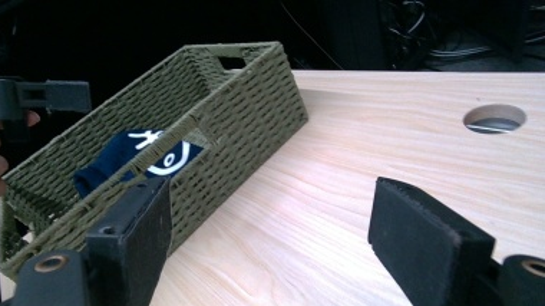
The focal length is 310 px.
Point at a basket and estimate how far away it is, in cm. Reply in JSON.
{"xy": [224, 108], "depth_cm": 36.4}
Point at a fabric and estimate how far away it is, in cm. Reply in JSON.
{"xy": [129, 141], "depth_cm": 49.7}
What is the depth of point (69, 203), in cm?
52.2
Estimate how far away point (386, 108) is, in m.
0.399
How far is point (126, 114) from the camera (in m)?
0.544
